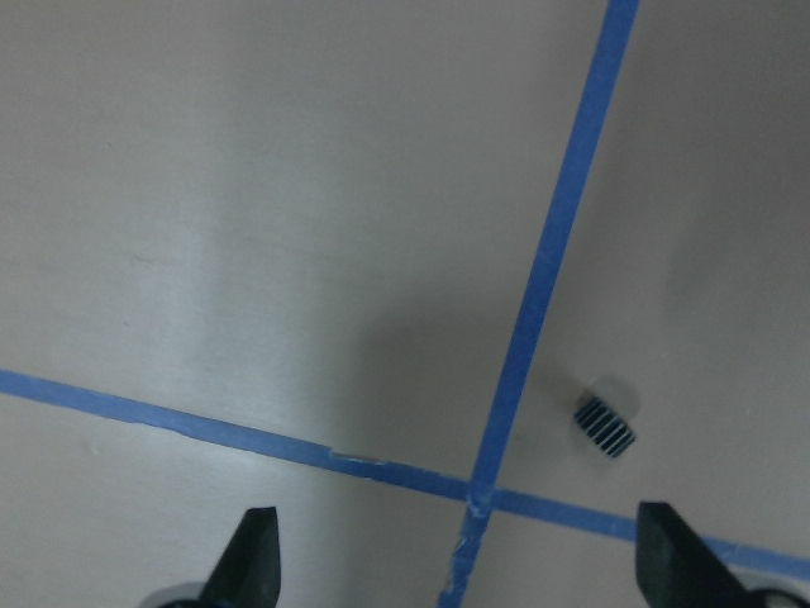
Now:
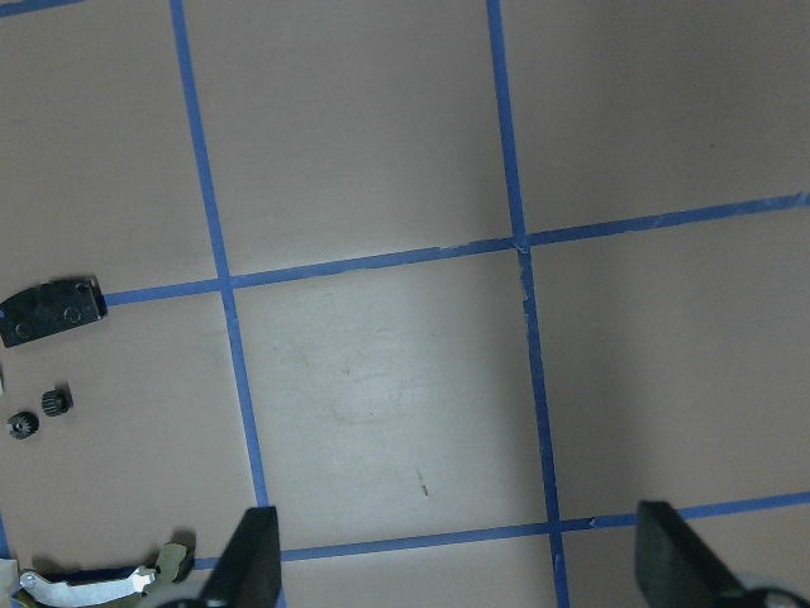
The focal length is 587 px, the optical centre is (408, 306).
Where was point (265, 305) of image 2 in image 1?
out of view
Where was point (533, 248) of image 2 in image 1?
[496, 515]
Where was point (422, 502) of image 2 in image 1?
out of view
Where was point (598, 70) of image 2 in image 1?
[758, 256]
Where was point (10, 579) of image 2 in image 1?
out of view
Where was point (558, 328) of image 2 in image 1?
out of view
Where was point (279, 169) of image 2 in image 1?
[68, 182]
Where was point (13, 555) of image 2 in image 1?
out of view
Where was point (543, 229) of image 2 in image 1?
[528, 491]
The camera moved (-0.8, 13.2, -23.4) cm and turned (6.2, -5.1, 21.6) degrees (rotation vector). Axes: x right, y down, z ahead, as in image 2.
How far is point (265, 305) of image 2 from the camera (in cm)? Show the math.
Same point in image 1: out of view, so can't triangulate
Depth by eye ≈ 47.7 cm
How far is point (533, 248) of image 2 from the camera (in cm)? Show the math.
Same point in image 1: (496, 515)
Lens distortion: small
With the camera's turn undone = (496, 515) rotated by (-6.2, 5.1, -21.6) degrees = (643, 533)
Shift in y = 533 − 248 = 285 px
Pixels from centre = 533 − 306 = 227 px
Depth = (focal length × move down − pixels from centre × move ahead) ÷ shift = (587 × 13.2 − 227 × (-23.4)) ÷ 285 = (7748.4 − (-5311.8)) ÷ 285 = 13060.2 ÷ 285 = 45.8 cm
